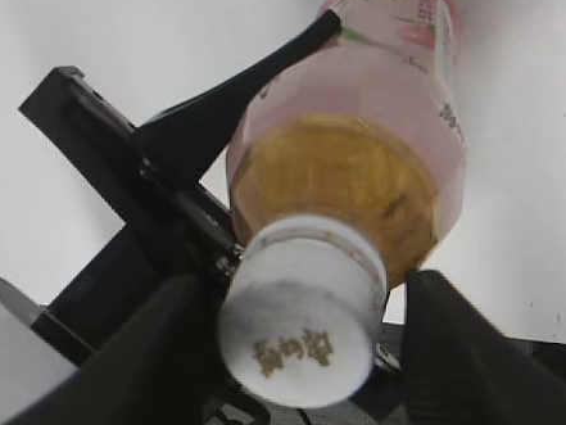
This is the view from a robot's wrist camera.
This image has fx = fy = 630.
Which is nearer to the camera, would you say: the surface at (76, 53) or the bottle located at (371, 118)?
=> the bottle located at (371, 118)
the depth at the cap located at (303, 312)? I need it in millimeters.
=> About 104 millimeters.
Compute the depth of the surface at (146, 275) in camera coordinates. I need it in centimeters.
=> 19.5 centimeters or so.
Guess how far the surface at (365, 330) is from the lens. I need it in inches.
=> Roughly 4.1 inches.
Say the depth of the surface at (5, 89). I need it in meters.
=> It's 0.517 meters away.
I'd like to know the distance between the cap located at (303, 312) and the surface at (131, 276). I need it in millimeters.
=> About 102 millimeters.
